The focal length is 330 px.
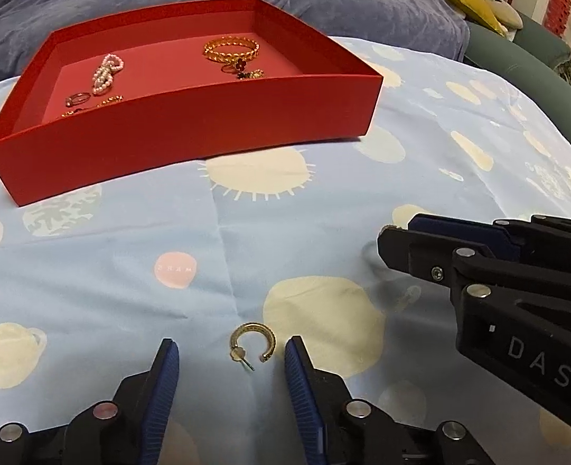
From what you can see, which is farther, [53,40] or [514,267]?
[53,40]

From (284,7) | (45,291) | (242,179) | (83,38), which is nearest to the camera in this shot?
(45,291)

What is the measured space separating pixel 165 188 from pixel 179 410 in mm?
116

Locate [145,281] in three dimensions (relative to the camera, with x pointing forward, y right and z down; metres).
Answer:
(0.133, -0.061, 0.021)

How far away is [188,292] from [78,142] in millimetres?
99

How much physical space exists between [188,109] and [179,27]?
0.777ft

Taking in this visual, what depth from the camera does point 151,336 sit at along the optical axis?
0.118 metres

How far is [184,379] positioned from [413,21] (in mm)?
1115

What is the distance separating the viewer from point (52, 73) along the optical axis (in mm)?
239

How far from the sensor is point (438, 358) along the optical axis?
0.132 metres

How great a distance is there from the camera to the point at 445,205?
7.91 inches

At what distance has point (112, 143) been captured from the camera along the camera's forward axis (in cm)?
15.2

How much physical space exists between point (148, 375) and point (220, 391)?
0.033 meters

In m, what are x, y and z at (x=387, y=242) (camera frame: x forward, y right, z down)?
(0.139, 0.045, 0.004)

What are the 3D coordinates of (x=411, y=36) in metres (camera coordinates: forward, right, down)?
(0.841, 0.415, -0.615)

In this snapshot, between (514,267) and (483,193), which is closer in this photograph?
(514,267)

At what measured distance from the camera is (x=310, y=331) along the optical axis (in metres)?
0.131

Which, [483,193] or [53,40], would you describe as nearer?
[483,193]

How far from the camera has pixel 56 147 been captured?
0.136 m

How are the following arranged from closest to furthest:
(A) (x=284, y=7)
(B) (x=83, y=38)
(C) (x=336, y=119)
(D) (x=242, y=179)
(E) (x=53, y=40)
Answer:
(D) (x=242, y=179), (C) (x=336, y=119), (E) (x=53, y=40), (B) (x=83, y=38), (A) (x=284, y=7)

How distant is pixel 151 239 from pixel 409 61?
0.418 meters

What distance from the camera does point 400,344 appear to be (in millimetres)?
134

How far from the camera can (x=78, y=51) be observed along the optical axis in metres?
0.271
